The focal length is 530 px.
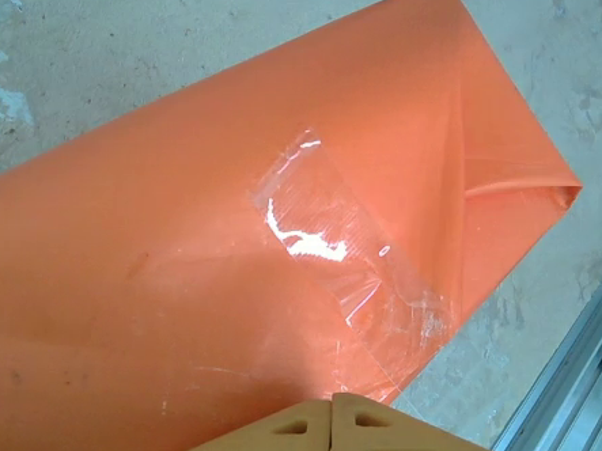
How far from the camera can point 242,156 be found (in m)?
0.088

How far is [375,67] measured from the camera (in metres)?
0.106

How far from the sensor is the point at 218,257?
0.275ft

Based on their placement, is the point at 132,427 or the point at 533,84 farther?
the point at 533,84

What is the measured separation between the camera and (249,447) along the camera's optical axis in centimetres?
7.3

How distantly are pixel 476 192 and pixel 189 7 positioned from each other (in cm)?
19.3

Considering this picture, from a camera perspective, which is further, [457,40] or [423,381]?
[423,381]

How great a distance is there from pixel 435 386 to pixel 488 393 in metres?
0.048

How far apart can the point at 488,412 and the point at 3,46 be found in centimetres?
32.6

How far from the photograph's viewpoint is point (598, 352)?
396 mm

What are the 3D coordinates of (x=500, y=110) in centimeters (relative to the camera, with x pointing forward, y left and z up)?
(12.4, -4.8, 2.7)

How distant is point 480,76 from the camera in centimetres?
12.2

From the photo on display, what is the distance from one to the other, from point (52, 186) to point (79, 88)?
0.552ft

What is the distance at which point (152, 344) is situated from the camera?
0.078m

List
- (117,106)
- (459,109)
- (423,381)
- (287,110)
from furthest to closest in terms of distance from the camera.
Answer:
(423,381) → (117,106) → (459,109) → (287,110)

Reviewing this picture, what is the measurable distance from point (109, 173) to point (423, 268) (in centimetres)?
6.2

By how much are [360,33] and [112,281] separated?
69 mm

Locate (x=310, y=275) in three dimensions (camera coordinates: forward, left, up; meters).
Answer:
(0.093, -0.002, -0.009)

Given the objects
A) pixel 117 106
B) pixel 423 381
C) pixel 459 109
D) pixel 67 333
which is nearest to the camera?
pixel 67 333

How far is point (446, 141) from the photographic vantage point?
112 mm

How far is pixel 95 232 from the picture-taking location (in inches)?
2.97

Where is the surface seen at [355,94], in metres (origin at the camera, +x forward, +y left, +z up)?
(0.102, -0.011, 0.025)

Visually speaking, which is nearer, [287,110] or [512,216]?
[287,110]
